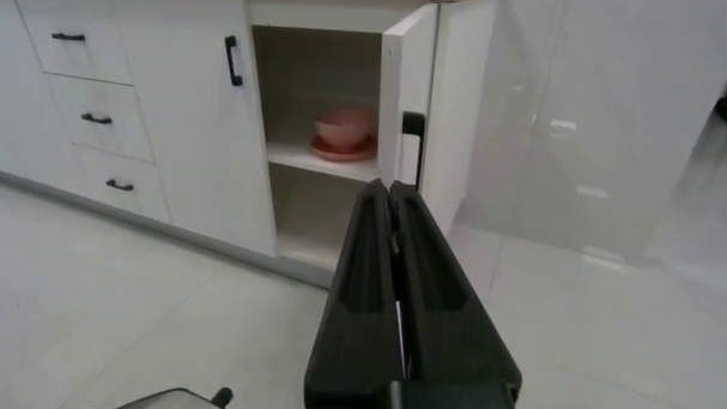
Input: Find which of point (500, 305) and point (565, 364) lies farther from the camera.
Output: Point (500, 305).
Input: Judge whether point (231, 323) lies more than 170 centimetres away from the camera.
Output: No.
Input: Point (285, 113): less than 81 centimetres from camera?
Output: No.
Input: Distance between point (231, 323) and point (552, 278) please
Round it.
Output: 94 centimetres.
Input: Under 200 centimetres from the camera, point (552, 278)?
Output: Yes.
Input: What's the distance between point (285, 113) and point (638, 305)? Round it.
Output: 116 centimetres.
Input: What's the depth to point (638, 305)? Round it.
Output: 108 centimetres.
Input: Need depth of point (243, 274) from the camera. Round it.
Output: 117 centimetres.
